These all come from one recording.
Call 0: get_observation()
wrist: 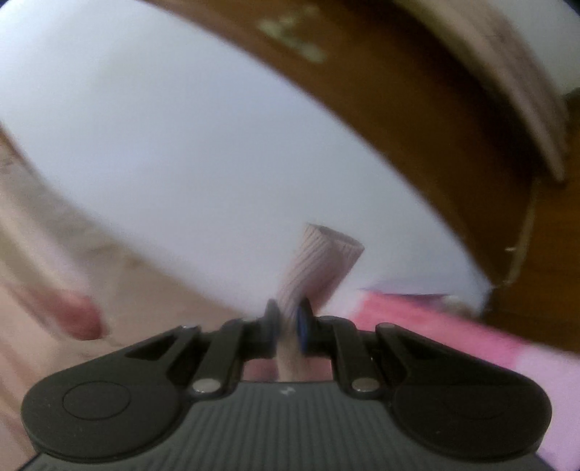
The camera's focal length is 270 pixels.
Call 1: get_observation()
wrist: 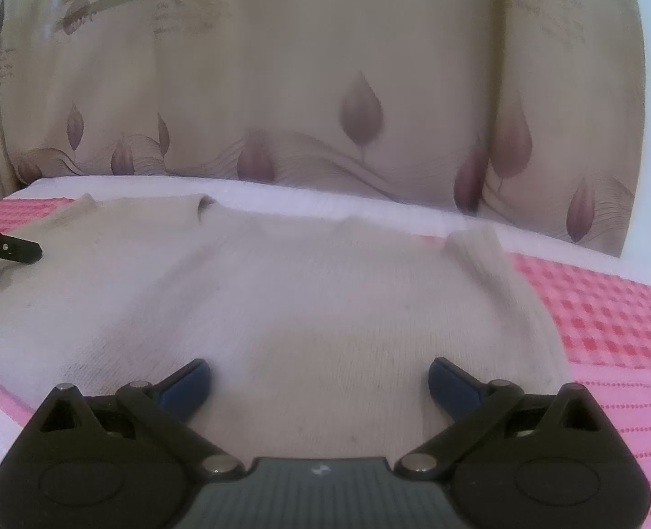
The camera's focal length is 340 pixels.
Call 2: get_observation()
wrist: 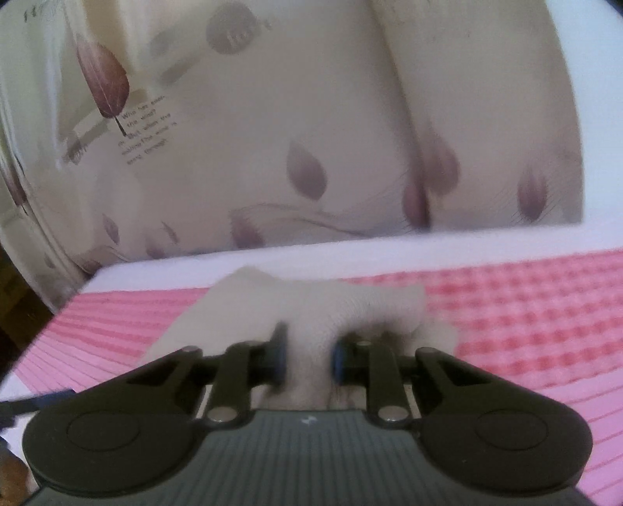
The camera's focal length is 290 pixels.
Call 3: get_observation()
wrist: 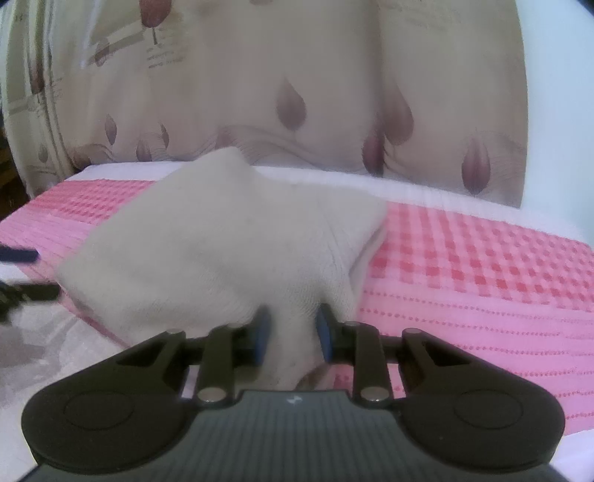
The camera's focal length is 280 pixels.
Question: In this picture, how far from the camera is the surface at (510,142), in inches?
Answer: 12.1

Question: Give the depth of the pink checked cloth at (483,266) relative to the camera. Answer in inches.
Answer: 9.3

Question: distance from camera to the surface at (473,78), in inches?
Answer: 10.8

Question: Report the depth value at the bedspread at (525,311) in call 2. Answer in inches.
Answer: 8.7

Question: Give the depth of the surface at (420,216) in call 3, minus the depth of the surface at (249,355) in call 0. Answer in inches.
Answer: 9.2

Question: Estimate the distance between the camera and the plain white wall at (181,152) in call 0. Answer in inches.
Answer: 17.0

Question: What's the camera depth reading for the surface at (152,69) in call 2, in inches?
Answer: 12.1

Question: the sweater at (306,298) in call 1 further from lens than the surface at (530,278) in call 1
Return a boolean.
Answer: False

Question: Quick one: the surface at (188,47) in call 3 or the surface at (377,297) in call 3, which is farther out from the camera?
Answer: surface at (188,47) in call 3

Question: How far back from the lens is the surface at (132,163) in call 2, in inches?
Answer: 14.7

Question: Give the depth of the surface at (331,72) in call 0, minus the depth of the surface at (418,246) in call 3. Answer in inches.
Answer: 8.5

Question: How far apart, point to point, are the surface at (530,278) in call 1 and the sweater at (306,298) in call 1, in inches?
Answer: 8.5

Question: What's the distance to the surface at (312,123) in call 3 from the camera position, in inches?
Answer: 16.5

